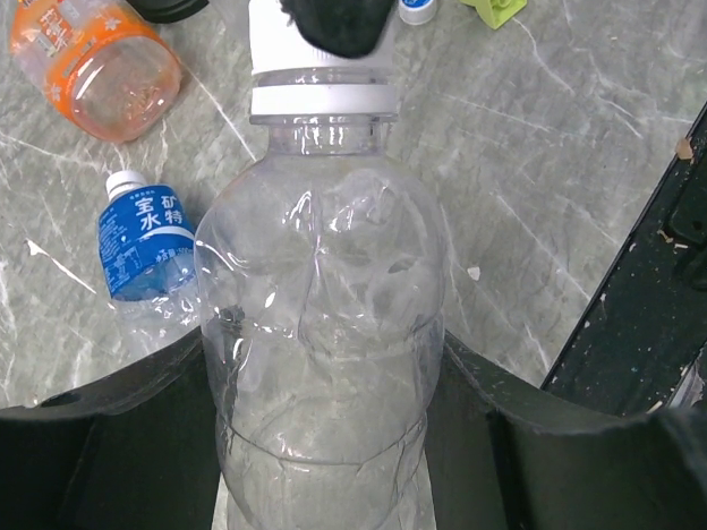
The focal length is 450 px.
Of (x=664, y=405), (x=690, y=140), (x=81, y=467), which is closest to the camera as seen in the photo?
(x=81, y=467)

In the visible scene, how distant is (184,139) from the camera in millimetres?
385

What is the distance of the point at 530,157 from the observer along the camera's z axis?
0.32m

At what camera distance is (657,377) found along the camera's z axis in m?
0.27

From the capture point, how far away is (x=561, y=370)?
28.1 centimetres

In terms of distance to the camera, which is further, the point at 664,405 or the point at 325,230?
the point at 664,405

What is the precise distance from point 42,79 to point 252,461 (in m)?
0.39

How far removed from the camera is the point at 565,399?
0.28m

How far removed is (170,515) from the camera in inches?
3.55

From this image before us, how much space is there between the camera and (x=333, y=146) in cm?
8.7

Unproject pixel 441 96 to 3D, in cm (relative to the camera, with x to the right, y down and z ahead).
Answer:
(6.7, -12.9, 34.1)

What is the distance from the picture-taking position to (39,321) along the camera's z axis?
37.8 centimetres

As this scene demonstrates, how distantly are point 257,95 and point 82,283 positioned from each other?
0.36m

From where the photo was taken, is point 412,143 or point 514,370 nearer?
point 514,370

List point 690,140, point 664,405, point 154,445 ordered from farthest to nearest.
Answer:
point 690,140, point 664,405, point 154,445

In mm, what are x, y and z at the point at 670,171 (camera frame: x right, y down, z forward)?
(211, -62, 295)

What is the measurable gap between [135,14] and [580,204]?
367 millimetres

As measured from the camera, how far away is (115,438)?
0.07 m

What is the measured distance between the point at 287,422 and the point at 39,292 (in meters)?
0.40

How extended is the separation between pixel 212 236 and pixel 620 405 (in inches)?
10.77

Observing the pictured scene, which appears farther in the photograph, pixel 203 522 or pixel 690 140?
pixel 690 140

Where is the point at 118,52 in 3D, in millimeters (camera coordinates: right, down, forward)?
(-179, -162, 333)

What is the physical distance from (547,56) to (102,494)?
14.69 inches
